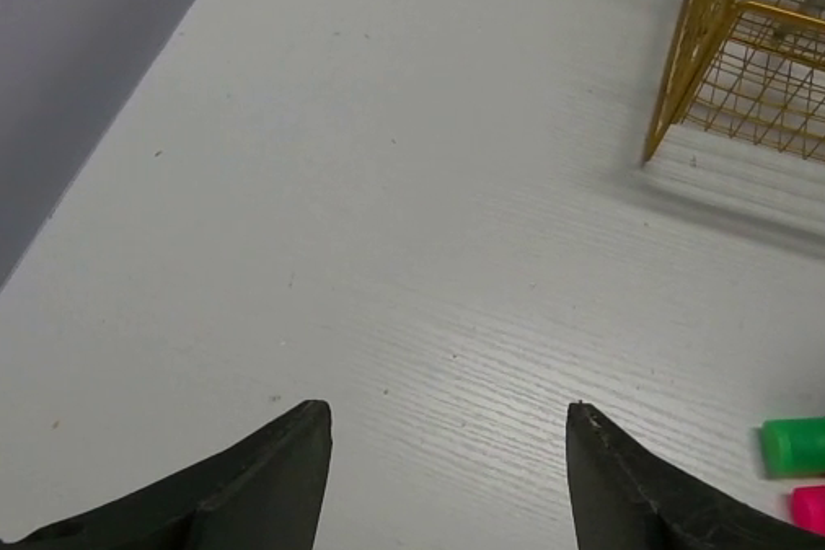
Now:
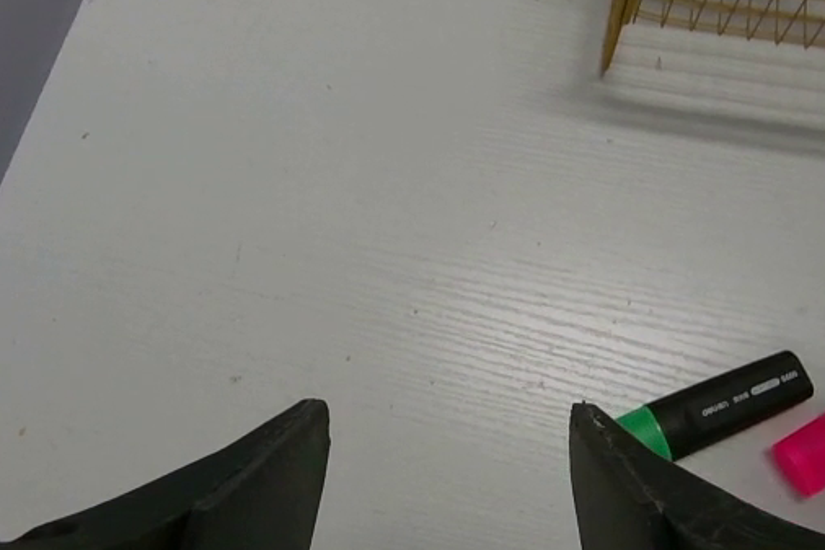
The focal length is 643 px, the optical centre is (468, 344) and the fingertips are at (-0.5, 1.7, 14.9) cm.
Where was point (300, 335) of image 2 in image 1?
[342, 364]
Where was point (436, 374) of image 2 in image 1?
[467, 417]
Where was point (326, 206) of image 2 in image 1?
[378, 248]
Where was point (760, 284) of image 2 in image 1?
[771, 369]
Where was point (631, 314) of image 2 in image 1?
[654, 382]
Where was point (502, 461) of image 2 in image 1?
[523, 506]
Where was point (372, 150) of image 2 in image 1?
[426, 203]
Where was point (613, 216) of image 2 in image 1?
[644, 291]
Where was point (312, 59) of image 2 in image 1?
[378, 114]
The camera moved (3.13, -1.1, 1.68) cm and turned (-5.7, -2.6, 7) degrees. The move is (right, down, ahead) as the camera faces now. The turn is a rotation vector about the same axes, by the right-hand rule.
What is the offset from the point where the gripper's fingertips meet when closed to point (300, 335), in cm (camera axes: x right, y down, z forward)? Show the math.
Match in image 1: (342, 364)
Lens distortion: small
Without the rotation = (342, 364) rotated by (5.7, 2.6, -7) degrees = (371, 314)
Disparity in x = 371 − 300 = 71 px
Pixels from centre = 371 − 468 = -97 px
Depth = (focal length × move right − pixels from centre × move ahead) / disparity = (643 × 3.13 − (-97) × 1.68) / 71 = (2012.59 − (-162.96)) / 71 = 2175.55 / 71 = 30.6 cm
Right of the camera = (x − centre x) × depth / focal length = (300 − 468) × 30.6 / 643 = -8.0 cm
Down from the camera = (y − centre y) × depth / focal length = (335 − 344) × 30.6 / 643 = -0.4 cm
Offset = (right, down, depth) − fingertips = (-8.0, -0.4, 30.6) − (-0.5, 1.7, 14.9) = (-7.5, -2.1, 15.7) cm
Would the fingertips close on that exact spot? no
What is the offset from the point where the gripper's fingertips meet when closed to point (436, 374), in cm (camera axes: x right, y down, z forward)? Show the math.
Match in image 1: (467, 417)
Lens distortion: small
Without the rotation = (467, 417) rotated by (5.7, 2.6, -7) degrees = (501, 351)
Disparity in x = 501 − 436 = 65 px
Pixels from centre = 501 − 468 = 33 px
Depth = (focal length × move right − pixels from centre × move ahead) / disparity = (643 × 3.13 − 33 × 1.68) / 65 = (2012.59 − 55.44) / 65 = 1957.15 / 65 = 30.1 cm
Right of the camera = (x − centre x) × depth / focal length = (436 − 468) × 30.1 / 643 = -1.5 cm
Down from the camera = (y − centre y) × depth / focal length = (374 − 344) × 30.1 / 643 = 1.4 cm
Offset = (right, down, depth) − fingertips = (-1.5, 1.4, 30.1) − (-0.5, 1.7, 14.9) = (-1.0, -0.3, 15.2) cm
Would the fingertips close on that exact spot? no
